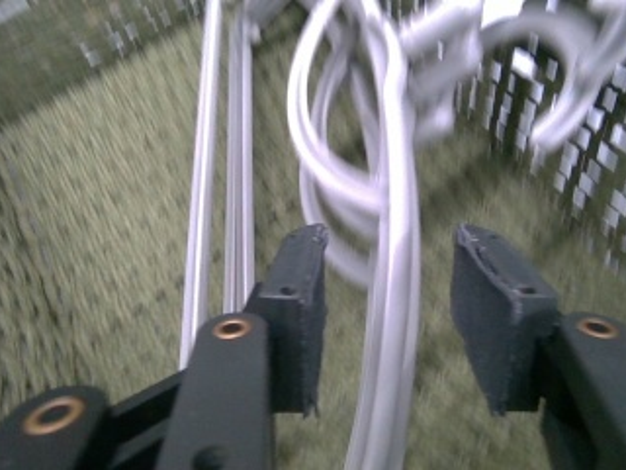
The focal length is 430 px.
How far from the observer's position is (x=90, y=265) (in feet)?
0.824

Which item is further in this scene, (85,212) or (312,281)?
(85,212)

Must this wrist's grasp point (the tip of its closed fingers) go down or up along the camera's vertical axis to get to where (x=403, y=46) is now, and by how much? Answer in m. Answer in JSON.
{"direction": "up", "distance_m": 0.078}

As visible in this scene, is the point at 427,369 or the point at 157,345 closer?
the point at 427,369

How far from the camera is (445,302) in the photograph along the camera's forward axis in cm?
20.8

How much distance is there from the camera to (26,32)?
0.278 meters

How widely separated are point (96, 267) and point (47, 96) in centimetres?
14.3

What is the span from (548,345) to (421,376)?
137 mm

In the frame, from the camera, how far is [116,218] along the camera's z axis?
0.856 feet

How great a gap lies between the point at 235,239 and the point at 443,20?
0.488 ft

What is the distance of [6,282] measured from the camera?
217 millimetres

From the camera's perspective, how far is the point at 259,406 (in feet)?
0.181

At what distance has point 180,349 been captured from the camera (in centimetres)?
22.1

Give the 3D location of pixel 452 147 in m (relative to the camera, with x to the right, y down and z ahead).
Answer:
(0.082, -0.051, 0.243)

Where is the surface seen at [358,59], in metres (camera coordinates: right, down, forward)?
(0.022, -0.084, 0.202)

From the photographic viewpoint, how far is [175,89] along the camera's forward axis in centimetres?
29.7

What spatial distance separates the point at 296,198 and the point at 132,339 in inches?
4.50

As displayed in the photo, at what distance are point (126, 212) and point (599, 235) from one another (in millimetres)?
261

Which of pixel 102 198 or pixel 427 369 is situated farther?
pixel 102 198

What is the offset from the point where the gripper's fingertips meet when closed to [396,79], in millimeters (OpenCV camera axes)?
(12, -64, 41)

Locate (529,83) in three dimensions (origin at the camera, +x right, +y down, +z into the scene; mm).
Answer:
(97, -68, 183)

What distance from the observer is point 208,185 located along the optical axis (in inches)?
10.18

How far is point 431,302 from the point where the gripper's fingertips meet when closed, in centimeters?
10.9

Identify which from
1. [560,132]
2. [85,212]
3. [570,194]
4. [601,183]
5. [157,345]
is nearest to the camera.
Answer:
[560,132]

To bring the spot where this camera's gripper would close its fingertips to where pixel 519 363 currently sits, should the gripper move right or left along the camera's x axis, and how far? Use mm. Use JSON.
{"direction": "right", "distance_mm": 17}

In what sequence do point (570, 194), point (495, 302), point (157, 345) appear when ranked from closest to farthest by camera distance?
point (495, 302) < point (570, 194) < point (157, 345)

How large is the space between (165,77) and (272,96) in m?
0.082
